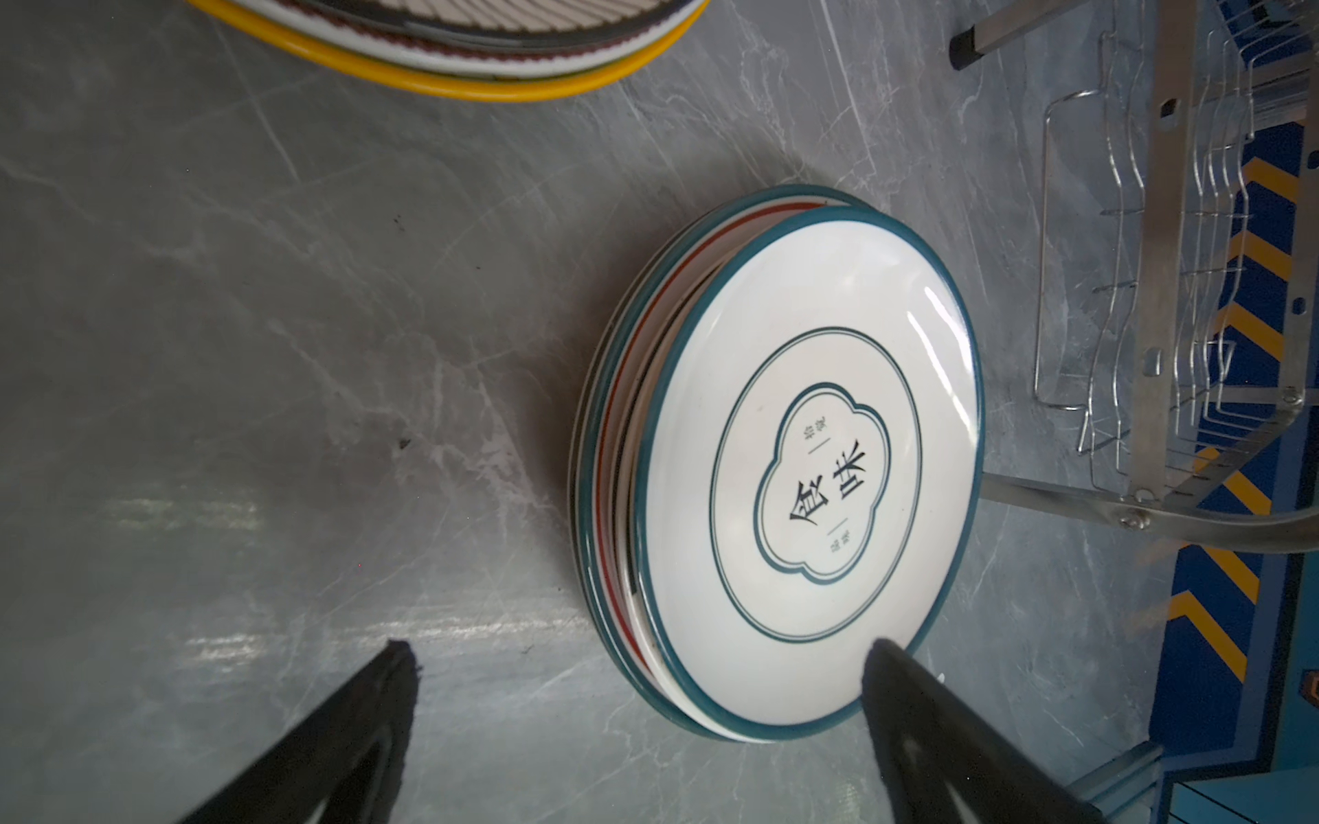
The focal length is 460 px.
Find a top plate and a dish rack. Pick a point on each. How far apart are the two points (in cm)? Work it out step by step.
Top plate: pixel (808, 467), depth: about 17.9 cm
Dish rack: pixel (1192, 47), depth: about 18.2 cm
Gap across the image: about 21.9 cm
Depth gap = 18.2 - 17.9 = 0.3 cm
Straight-line distance = sqrt(gap across the image^2 + depth gap^2) = sqrt(21.9^2 + 0.3^2) = 21.9 cm
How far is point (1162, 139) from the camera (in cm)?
19.0
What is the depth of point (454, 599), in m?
0.15
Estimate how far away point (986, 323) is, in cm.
28.9
